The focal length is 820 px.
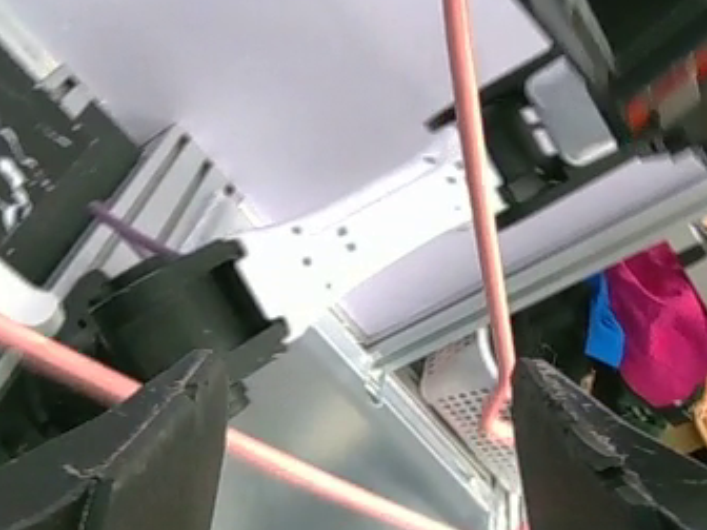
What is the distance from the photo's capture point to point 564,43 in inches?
5.60

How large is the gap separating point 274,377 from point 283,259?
257 millimetres

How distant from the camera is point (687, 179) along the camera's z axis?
688mm

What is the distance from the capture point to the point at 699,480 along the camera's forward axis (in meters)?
0.091

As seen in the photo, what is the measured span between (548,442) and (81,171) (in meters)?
0.533

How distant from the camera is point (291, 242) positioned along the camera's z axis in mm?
435

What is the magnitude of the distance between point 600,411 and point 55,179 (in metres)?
0.520

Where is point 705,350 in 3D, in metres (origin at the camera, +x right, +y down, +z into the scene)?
(0.366, 0.089, 0.836)

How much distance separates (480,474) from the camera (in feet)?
2.918

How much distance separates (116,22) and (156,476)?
2.029 ft

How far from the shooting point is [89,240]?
0.566 m

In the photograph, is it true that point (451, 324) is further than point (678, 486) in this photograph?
Yes

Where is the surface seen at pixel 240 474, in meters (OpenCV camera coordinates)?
(-0.079, 0.148, 0.581)

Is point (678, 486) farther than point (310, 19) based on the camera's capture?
No

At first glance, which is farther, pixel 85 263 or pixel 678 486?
pixel 85 263

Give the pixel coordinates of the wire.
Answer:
(461, 78)

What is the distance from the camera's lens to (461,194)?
1.618ft

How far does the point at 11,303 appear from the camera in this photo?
0.458m
